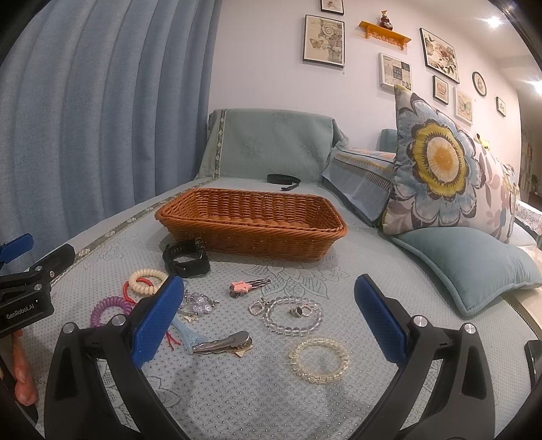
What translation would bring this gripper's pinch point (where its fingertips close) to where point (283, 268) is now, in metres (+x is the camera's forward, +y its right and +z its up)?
(0.158, 0.017, -0.032)

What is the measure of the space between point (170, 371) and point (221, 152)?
121.0 cm

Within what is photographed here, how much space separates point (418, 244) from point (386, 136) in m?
1.184

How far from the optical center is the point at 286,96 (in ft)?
4.061

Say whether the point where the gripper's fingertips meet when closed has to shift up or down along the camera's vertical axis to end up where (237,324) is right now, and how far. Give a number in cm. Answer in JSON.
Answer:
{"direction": "down", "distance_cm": 6.7}

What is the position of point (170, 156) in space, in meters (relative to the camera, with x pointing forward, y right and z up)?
(0.880, -0.471, 0.300)

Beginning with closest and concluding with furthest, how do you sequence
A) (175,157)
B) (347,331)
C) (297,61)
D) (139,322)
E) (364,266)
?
(139,322), (347,331), (364,266), (175,157), (297,61)

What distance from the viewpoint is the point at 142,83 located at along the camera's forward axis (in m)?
0.576

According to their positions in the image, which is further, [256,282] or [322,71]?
[322,71]

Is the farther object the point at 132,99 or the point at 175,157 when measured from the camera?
the point at 175,157

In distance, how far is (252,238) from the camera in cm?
28.4

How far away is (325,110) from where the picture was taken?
125.5 centimetres

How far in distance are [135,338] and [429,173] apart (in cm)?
51.5

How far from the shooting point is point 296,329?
0.602 feet

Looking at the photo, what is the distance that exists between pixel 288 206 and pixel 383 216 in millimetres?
236

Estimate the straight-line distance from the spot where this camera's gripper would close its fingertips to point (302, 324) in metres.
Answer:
0.098

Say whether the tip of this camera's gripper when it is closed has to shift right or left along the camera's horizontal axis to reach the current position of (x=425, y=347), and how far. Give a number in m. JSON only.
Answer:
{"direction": "right", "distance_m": 0.051}

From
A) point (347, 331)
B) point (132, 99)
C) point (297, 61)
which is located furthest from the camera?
point (297, 61)

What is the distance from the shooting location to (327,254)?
0.339m

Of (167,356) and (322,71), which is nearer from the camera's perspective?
(167,356)

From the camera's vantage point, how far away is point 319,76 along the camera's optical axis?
1.172 m

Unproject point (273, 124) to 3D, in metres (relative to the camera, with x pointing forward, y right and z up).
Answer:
(1.168, 0.018, 0.575)

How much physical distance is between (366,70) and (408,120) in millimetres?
1208

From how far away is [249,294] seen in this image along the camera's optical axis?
0.230 m

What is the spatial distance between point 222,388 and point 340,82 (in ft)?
5.302

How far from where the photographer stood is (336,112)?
1255 millimetres

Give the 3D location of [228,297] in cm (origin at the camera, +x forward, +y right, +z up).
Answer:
(22.3, -4.7, -8.8)
